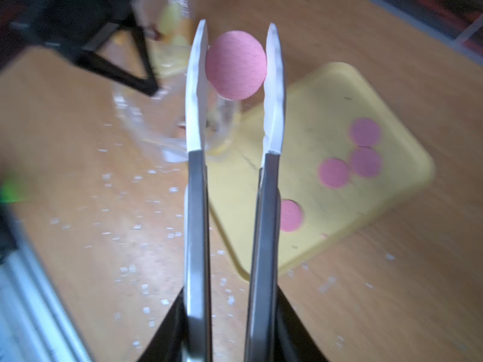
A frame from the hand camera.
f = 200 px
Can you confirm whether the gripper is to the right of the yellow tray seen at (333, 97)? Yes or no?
No.
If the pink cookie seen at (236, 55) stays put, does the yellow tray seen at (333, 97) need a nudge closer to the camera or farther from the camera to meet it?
Closer.
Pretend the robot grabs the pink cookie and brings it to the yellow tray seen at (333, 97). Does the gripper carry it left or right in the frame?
Right.
